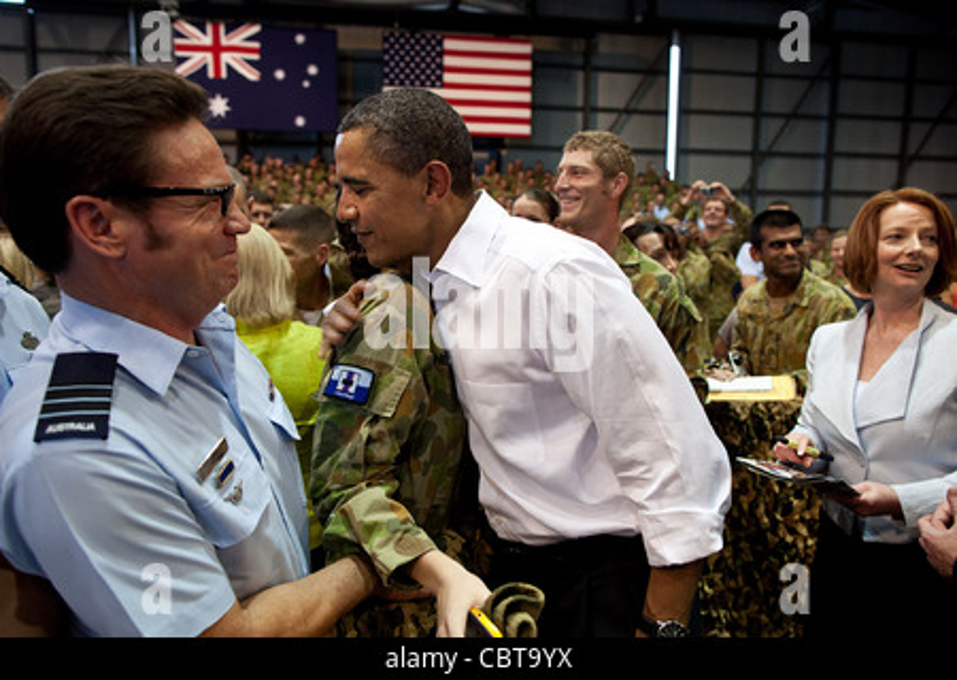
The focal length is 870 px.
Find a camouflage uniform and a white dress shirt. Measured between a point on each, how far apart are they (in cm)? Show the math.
Camouflage uniform: at (388, 451), depth ≈ 140.9 cm
White dress shirt: at (575, 394), depth ≈ 141.7 cm
Gap across the image ≈ 31.6 cm
Depth gap = 141.7 - 140.9 = 0.8 cm
Distance = √(gap across the image² + depth gap²) = √(31.6² + 0.8²) = 31.6 cm
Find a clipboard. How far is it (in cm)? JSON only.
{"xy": [798, 477], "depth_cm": 190.6}
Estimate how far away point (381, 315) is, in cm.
147.5
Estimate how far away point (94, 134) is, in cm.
112.9
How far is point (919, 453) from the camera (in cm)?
201.0
